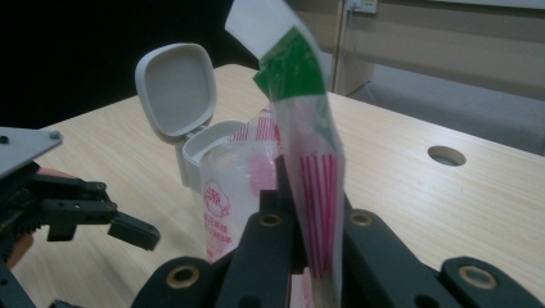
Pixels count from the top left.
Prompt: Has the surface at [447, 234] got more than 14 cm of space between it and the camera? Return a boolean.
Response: True

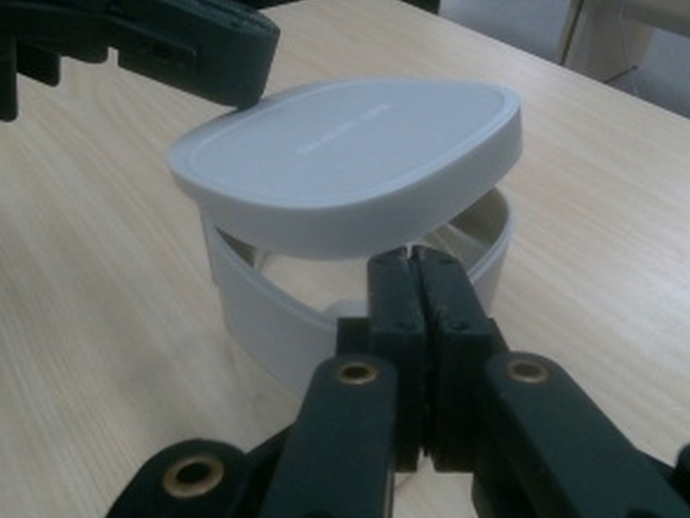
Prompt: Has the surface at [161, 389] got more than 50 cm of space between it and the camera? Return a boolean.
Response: False

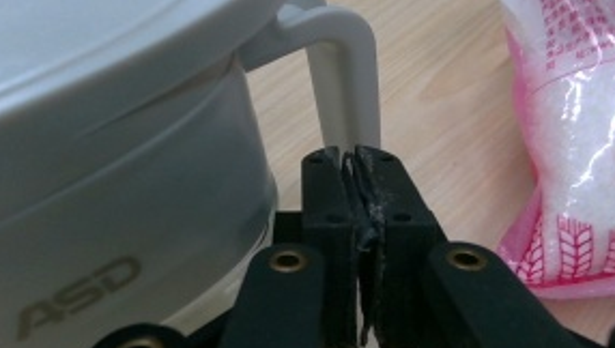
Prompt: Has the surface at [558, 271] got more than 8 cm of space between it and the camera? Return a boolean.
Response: True

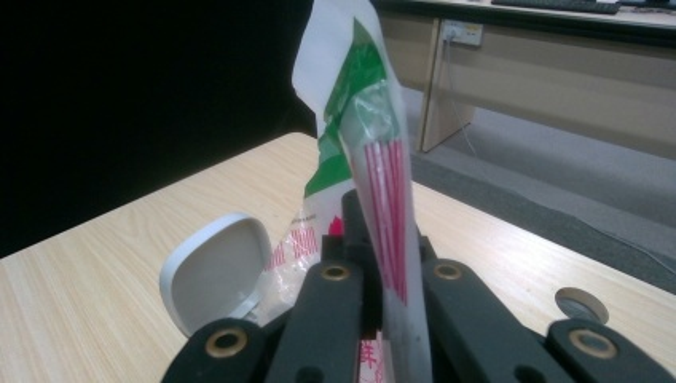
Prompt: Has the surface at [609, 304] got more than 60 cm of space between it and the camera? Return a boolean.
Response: False

